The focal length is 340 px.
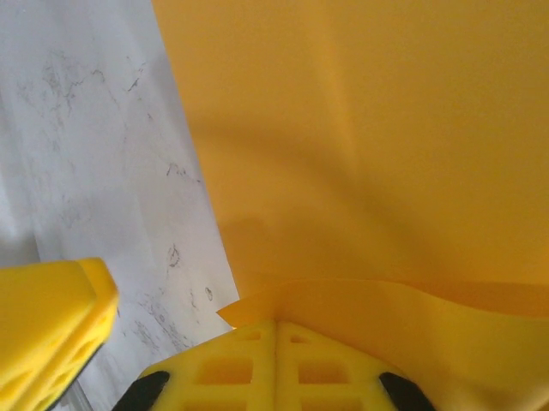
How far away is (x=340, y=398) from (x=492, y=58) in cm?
5.8

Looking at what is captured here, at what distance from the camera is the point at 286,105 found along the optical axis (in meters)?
0.08

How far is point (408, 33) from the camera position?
0.05 metres

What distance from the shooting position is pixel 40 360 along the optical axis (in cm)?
8.0

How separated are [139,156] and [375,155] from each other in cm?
11.2

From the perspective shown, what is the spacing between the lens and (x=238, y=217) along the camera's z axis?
3.89 inches

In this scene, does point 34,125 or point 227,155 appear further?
point 34,125

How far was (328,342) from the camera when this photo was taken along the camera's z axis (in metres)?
0.08

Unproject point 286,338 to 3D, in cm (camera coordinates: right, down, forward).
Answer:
(0.3, 3.0, 7.8)

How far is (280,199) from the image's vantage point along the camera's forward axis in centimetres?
8.4

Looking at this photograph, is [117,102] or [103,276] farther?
[117,102]

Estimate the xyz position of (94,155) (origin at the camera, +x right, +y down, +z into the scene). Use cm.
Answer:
(-10.2, -3.0, 19.1)

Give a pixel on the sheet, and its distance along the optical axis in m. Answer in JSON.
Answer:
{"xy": [369, 128], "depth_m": 0.062}

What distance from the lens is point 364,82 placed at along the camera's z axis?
0.06 m

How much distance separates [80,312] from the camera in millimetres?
87

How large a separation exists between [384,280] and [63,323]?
0.08 metres

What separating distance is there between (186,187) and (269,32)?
6.2 cm

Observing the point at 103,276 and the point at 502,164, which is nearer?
the point at 502,164
